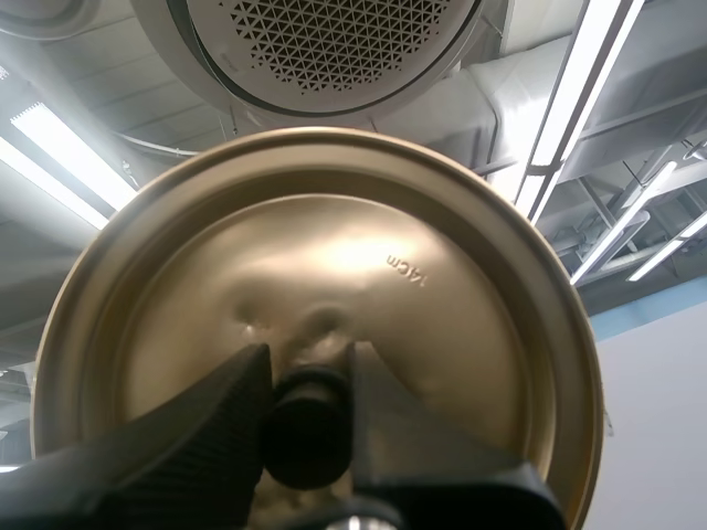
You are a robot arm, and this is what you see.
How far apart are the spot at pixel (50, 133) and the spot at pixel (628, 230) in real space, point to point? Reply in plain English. About 4.32 metres apart.
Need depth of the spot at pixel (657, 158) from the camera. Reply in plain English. Around 3.04 metres.
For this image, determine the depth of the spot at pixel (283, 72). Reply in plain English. Estimated at 1.05 metres.
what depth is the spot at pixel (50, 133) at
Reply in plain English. The depth is 1.50 metres.
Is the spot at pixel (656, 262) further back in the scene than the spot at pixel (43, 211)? Yes
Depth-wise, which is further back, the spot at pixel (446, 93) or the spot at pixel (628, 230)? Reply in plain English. The spot at pixel (628, 230), I'd say.
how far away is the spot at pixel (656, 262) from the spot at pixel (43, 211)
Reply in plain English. About 5.39 metres apart.
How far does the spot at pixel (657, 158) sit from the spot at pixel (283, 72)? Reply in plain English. That's roughly 3.06 metres.
